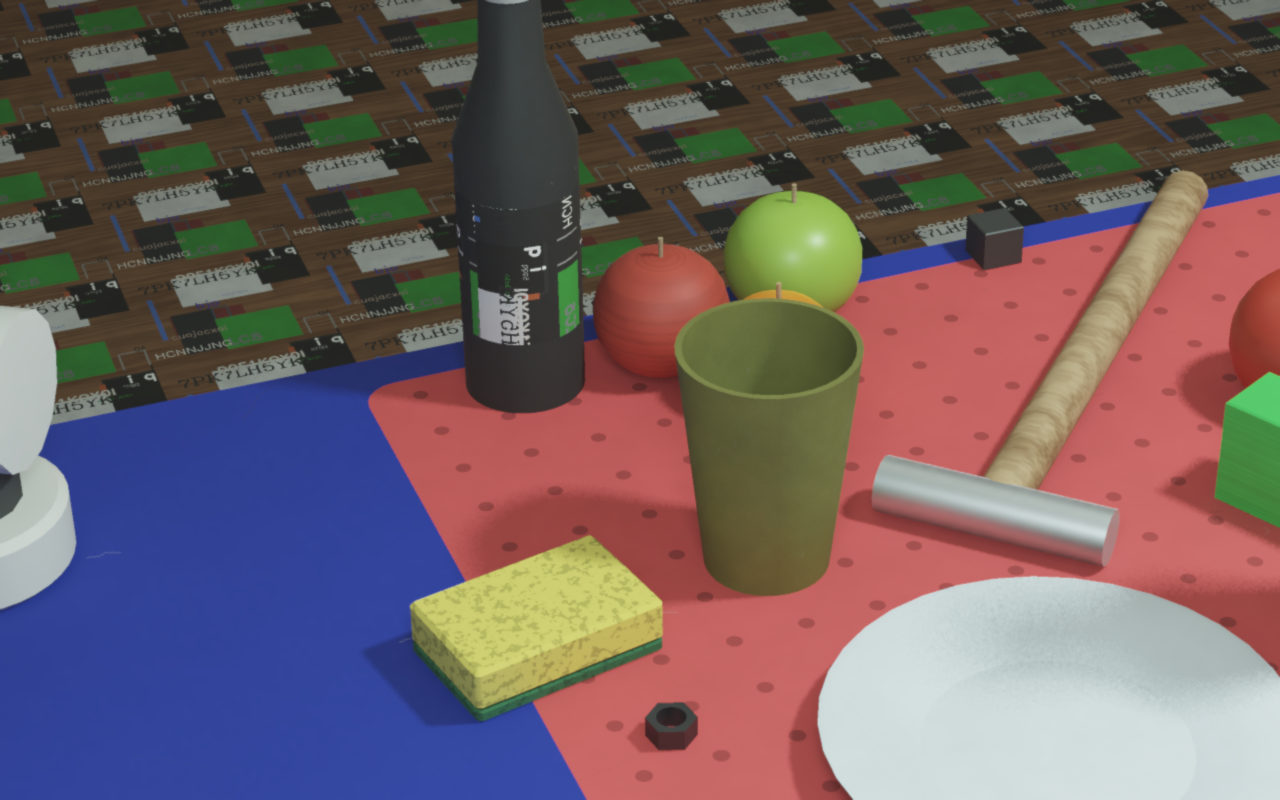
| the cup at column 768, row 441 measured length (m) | 0.13 |
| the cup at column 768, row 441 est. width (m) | 0.07 |
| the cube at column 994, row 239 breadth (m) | 0.03 |
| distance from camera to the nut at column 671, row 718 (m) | 1.20 |
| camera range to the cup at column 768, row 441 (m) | 1.22 |
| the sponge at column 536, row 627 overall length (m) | 0.10 |
